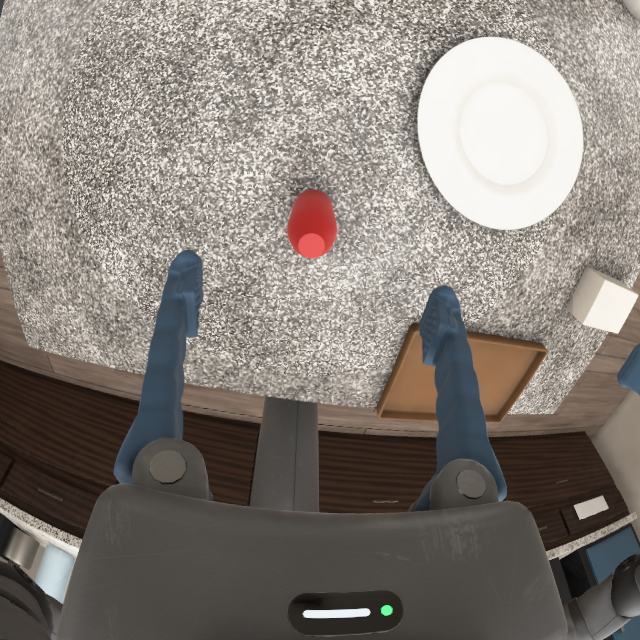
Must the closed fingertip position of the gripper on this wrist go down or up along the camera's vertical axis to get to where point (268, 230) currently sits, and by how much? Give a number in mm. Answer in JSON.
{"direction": "up", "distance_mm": 88}

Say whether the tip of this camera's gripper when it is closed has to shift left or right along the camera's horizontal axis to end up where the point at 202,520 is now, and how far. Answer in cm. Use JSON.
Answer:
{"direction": "left", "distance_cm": 1.9}

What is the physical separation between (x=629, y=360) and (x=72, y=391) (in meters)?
2.146

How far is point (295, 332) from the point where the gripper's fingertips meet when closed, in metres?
0.267

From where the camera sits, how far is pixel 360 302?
16.32 inches

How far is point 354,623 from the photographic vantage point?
0.035 metres

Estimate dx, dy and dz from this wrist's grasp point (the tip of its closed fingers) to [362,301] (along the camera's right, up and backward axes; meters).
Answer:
(0.057, 0.008, -0.238)

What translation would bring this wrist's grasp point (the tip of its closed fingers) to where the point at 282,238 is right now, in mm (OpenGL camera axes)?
(-42, 79, -191)

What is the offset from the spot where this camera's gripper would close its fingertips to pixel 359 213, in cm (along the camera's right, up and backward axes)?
(4.7, 10.5, -17.5)

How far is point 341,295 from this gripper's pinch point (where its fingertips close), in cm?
23.5

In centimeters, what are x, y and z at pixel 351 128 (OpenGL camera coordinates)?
(3.3, 20.3, -29.9)

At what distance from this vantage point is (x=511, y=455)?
1.659 m

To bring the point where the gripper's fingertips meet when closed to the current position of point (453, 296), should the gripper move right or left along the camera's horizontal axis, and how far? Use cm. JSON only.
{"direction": "right", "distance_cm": 7.4}

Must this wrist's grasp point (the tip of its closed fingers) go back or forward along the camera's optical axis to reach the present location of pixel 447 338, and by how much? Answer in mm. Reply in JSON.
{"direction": "back", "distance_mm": 35}

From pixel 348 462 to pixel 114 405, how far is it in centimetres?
129.6

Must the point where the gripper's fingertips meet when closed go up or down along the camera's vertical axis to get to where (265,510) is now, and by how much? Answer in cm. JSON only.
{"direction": "down", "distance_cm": 5.3}

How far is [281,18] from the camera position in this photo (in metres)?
0.228

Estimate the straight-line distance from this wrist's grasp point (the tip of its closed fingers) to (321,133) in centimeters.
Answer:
22.0

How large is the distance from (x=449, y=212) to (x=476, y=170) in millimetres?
62

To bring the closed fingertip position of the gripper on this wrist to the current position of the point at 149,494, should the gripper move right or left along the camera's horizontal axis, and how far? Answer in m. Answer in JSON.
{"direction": "left", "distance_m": 0.031}
